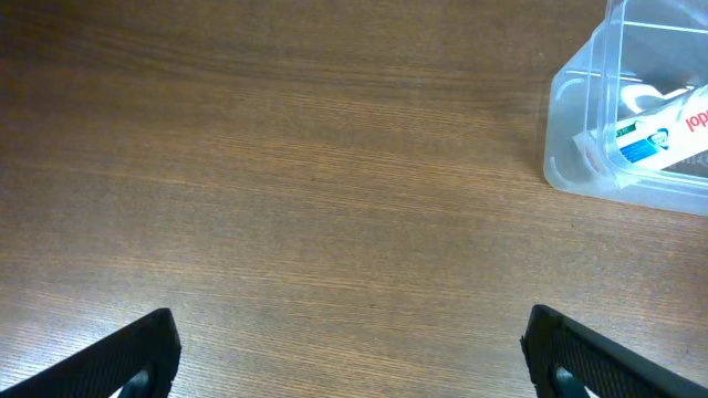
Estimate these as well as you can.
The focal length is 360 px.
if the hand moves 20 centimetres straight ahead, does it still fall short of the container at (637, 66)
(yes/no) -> yes
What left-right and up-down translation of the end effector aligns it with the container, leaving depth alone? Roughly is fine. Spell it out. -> right: twenty-four centimetres, up: four centimetres
